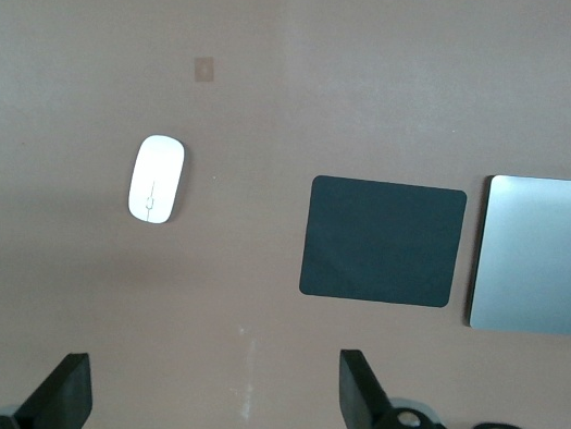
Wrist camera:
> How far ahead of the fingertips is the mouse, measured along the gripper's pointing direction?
In the gripper's forward direction, the gap from the tips to the mouse measures 37.6 centimetres.
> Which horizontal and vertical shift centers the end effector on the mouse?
In the plane normal to the approach direction, the tool must move to align with the mouse by 9.4 centimetres to the left and 8.7 centimetres up.
